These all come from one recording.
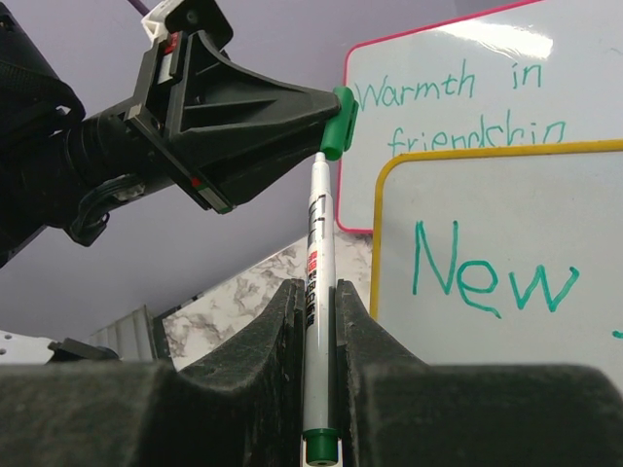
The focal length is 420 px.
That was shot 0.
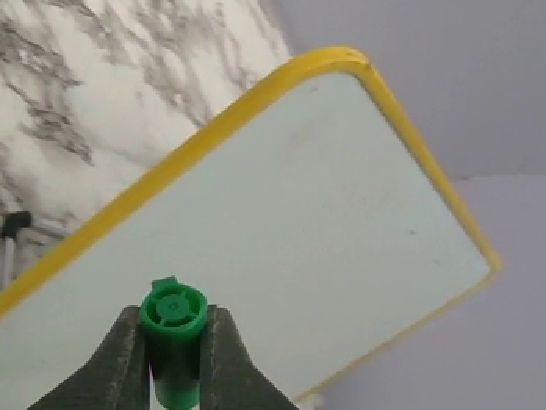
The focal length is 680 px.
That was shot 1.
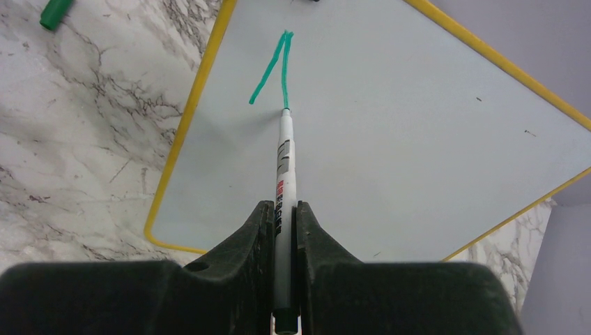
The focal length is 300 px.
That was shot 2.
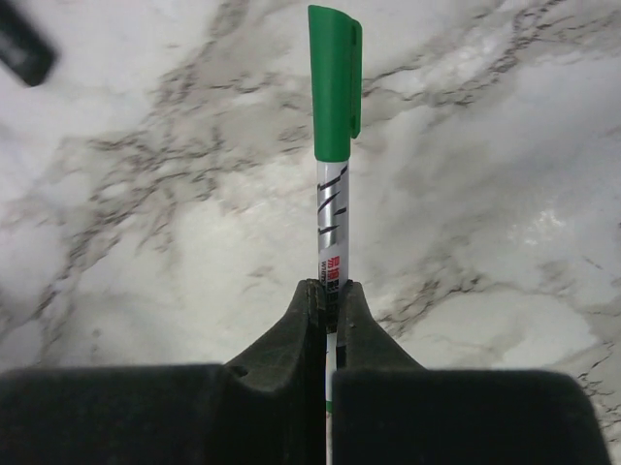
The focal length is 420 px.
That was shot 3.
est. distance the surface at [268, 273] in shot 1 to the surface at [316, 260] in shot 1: 1.0 in
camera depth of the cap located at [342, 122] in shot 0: 8.1 in
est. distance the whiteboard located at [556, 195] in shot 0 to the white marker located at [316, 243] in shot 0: 5.9 in
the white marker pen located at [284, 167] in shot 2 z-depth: 6.2 in
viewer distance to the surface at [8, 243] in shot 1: 15.4 in
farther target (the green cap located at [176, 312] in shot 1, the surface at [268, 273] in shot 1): The surface at [268, 273] in shot 1
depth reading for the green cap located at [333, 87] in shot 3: 4.6 in
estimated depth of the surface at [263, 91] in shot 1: 8.1 in
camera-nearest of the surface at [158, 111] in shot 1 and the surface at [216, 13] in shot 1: The surface at [158, 111] in shot 1
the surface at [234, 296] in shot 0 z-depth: 26.2 in
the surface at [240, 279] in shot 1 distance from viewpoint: 11.7 in
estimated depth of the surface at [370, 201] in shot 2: 11.0 in
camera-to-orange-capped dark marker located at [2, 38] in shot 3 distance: 8.6 in
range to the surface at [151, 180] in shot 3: 9.0 in
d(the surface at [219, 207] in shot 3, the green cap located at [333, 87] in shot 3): 4.7 in
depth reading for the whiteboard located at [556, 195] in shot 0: 8.8 in
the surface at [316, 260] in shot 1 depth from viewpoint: 12.6 in
